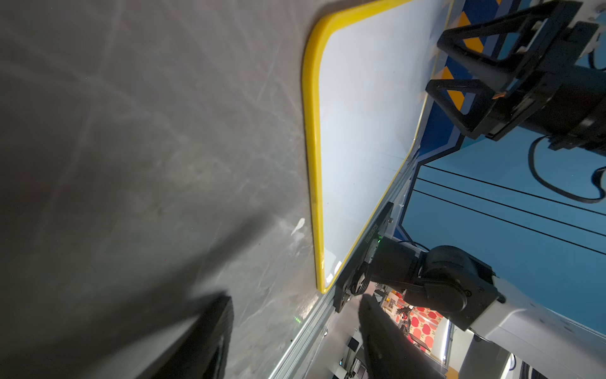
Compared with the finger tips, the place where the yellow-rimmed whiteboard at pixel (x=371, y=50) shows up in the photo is higher.
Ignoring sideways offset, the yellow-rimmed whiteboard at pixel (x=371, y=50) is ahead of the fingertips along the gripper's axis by 7.5cm.
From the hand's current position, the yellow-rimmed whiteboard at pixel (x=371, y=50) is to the right.
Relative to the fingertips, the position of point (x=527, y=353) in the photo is lower.
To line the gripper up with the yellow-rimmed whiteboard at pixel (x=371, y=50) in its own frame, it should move 4.2cm to the right and 9.8cm up.
